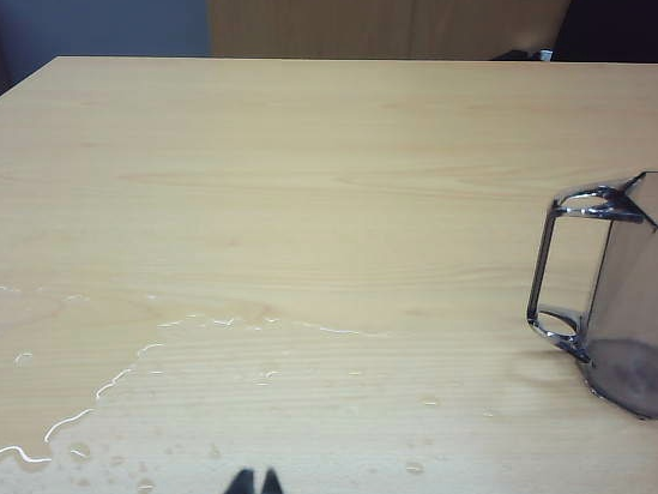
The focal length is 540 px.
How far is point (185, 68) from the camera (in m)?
0.785
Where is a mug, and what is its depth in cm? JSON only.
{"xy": [625, 301], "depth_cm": 25.0}
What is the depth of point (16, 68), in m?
1.876
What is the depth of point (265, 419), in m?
0.271
